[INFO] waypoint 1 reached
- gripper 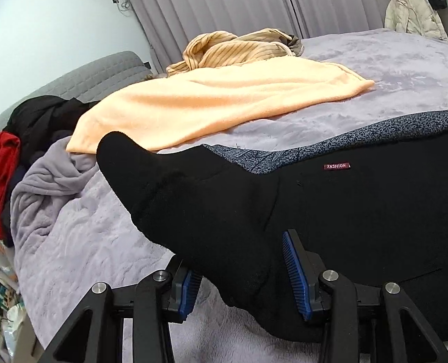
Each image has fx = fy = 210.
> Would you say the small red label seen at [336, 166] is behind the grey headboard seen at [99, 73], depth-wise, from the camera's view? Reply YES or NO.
NO
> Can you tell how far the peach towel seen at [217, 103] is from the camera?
about 40.7 centimetres
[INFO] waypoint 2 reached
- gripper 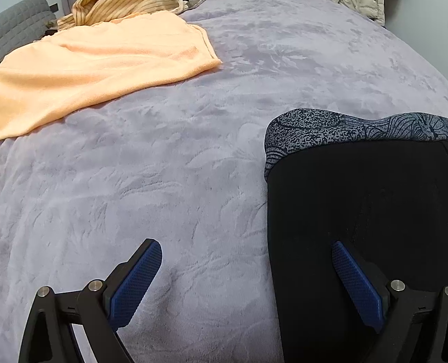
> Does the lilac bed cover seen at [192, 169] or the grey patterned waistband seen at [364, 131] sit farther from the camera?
the lilac bed cover
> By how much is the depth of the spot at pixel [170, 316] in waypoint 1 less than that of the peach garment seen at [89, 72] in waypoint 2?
22.8 centimetres
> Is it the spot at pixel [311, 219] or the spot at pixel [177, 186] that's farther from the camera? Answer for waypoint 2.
the spot at pixel [177, 186]
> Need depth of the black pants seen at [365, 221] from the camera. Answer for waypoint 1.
about 11.0 centimetres
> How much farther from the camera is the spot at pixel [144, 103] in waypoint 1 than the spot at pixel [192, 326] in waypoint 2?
34.7 centimetres
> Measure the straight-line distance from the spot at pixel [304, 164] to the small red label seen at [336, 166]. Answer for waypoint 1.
about 2.9 centimetres
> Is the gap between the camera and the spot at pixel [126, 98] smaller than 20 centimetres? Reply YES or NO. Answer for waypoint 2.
NO
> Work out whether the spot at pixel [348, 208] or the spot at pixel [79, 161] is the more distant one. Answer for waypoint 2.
the spot at pixel [79, 161]
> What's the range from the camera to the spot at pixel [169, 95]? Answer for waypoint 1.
about 45.2 centimetres
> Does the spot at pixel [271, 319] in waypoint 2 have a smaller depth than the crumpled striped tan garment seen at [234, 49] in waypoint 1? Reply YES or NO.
YES
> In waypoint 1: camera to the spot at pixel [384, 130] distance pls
about 14.7 centimetres
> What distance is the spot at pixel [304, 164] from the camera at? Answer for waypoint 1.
about 17.5 centimetres
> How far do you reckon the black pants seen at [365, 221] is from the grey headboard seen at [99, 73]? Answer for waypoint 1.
about 156.6 centimetres
